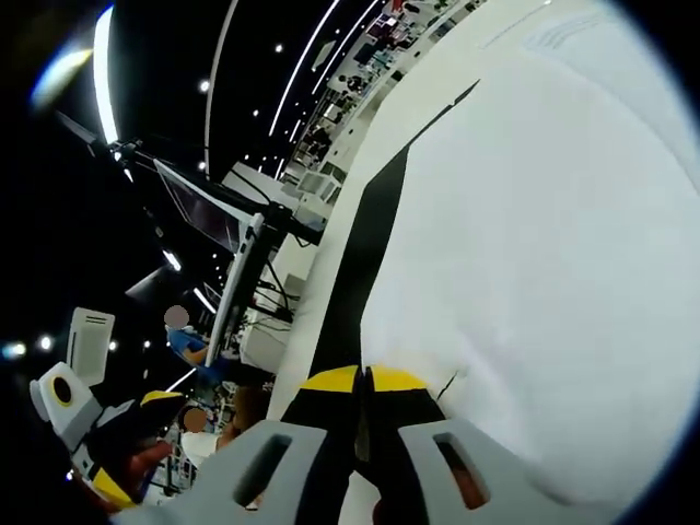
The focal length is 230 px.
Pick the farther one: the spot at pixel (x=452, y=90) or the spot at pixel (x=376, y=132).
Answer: The spot at pixel (x=376, y=132) is more distant.
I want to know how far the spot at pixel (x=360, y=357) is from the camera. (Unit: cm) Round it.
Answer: About 15 cm from the camera.
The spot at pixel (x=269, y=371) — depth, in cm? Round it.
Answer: The camera is 149 cm from the spot at pixel (x=269, y=371).
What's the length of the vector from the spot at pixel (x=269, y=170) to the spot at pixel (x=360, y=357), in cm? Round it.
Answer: It comes to 566 cm.
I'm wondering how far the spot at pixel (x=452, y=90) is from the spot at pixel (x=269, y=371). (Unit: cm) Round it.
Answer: About 180 cm, straight-line.
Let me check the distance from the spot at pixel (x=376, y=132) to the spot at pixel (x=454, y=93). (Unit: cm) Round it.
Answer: The distance is about 35 cm.
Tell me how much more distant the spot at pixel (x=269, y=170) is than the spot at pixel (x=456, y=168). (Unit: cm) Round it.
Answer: Just about 470 cm.
